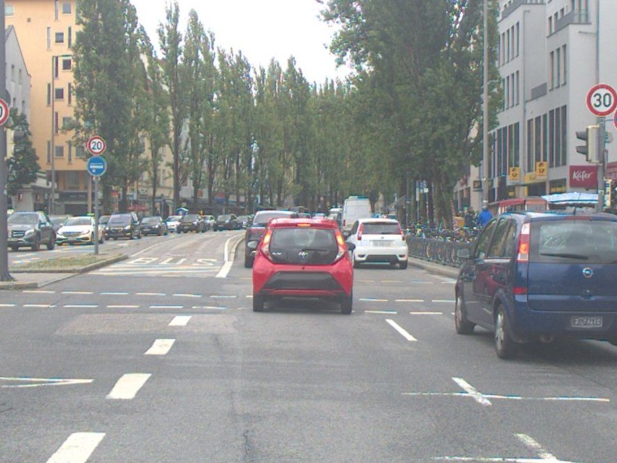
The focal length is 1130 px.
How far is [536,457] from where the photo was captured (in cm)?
734

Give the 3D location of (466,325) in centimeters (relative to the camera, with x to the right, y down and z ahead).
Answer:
(207, 117, 1487)

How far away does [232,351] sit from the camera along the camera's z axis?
41.0ft

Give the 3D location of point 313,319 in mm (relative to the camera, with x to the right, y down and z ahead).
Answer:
(67, 1218, 16560)

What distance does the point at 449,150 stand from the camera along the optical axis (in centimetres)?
6294

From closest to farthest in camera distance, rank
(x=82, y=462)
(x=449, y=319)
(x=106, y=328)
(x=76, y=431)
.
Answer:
1. (x=82, y=462)
2. (x=76, y=431)
3. (x=106, y=328)
4. (x=449, y=319)

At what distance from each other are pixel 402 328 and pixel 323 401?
19.9 feet

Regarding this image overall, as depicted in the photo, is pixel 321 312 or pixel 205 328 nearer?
pixel 205 328

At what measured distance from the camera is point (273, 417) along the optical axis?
865 cm

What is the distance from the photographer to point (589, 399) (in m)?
9.50

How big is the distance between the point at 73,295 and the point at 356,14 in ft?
162

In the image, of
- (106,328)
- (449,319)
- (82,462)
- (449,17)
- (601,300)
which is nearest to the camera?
(82,462)

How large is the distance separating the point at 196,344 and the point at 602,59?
5975cm

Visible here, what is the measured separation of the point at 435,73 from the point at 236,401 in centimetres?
5332

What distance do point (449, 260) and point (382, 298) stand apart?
1294 cm

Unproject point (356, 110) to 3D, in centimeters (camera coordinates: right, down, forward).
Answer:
(285, -684, 6675)

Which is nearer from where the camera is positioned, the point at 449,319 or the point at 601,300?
the point at 601,300

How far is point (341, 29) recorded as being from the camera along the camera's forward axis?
6579cm

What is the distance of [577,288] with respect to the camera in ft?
38.5

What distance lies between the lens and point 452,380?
10518 mm

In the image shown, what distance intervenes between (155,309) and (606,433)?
10169 mm

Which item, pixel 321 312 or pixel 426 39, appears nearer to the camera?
pixel 321 312

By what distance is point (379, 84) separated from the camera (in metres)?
67.0
